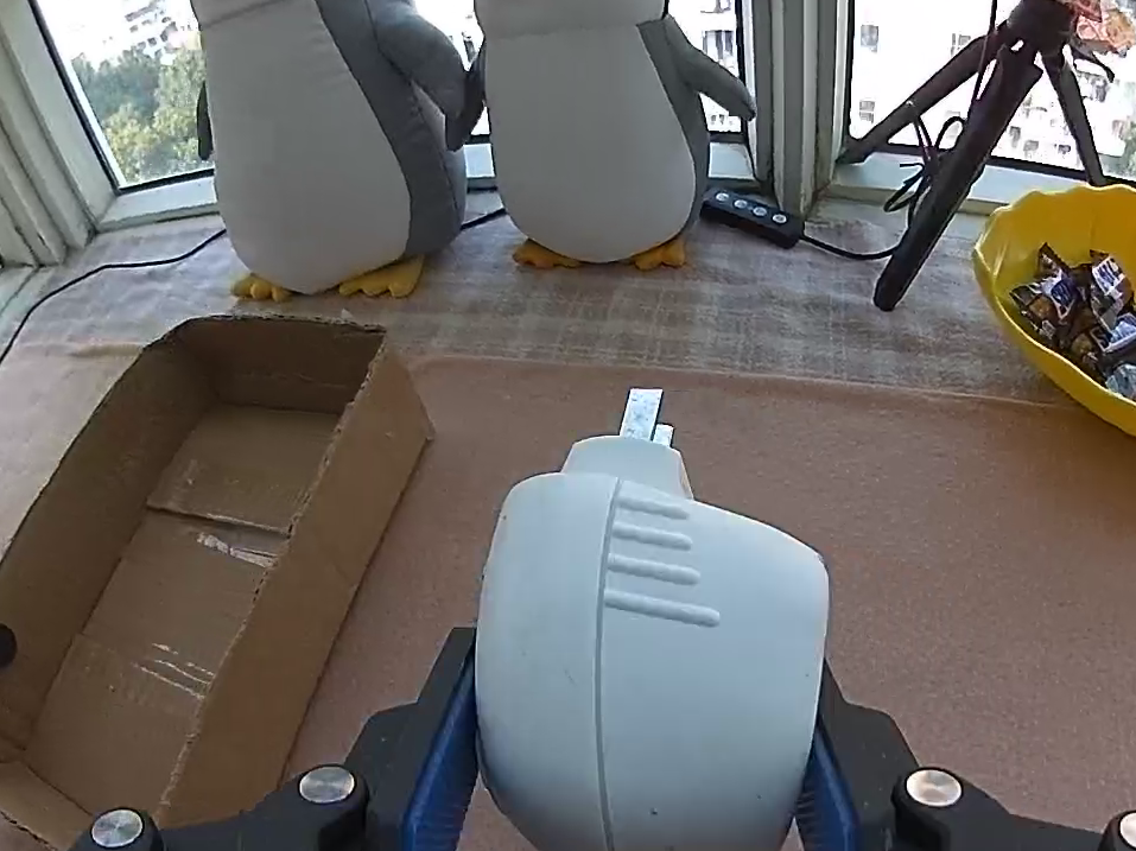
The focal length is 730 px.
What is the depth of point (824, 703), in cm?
9.7
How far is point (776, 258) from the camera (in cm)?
41.7
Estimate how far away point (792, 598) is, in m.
0.096
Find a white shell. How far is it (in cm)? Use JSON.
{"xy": [649, 678], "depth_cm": 8.9}
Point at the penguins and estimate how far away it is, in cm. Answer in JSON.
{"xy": [317, 84], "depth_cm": 34.7}
